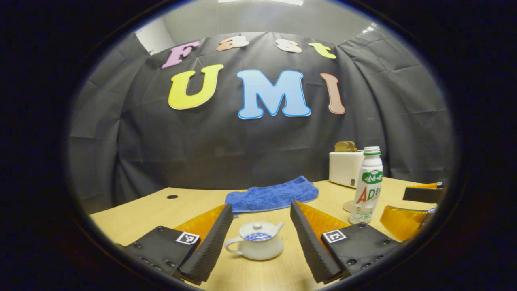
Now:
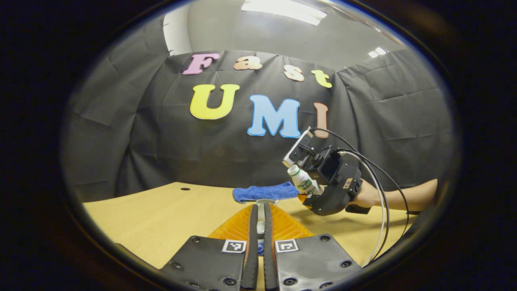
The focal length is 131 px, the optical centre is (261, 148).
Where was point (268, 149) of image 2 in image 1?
[270, 135]
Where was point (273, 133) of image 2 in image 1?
[273, 113]
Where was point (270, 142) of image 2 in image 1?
[270, 125]
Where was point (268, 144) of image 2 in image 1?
[269, 128]
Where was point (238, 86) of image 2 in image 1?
[221, 65]
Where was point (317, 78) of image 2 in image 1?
[317, 50]
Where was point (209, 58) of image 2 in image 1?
[189, 47]
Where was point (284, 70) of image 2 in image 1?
[277, 43]
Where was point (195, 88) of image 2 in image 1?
[173, 78]
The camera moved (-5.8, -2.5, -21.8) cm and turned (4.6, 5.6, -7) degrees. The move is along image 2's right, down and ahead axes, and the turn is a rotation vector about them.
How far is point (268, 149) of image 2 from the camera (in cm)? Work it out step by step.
Match in image 1: (270, 135)
Lens distortion: small
Corrected for the turn = (270, 135) rotated by (-4.6, -5.6, 7) degrees = (258, 146)
Shift in x = 258 − 268 = -10 px
Pixels from centre = 258 − 261 = -3 px
Depth = (focal length × move right − pixels from centre × move ahead) / shift = (131 × (-5.8) − (-3) × (-21.8)) / (-10) = (-759.8 − 65.4) / (-10) = -825.2 / (-10) = 82.5 cm
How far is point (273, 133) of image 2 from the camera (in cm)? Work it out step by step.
Match in image 1: (273, 113)
Lens distortion: too large to triangulate
Depth by eye ≈ 84.1 cm
